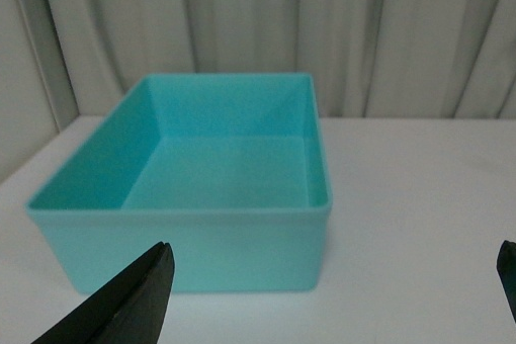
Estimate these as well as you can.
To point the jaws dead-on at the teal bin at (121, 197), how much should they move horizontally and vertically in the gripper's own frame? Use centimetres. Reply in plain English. Move 21.4 centimetres left and 21.1 centimetres down.
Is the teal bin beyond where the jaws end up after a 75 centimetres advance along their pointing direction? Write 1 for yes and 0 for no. 0
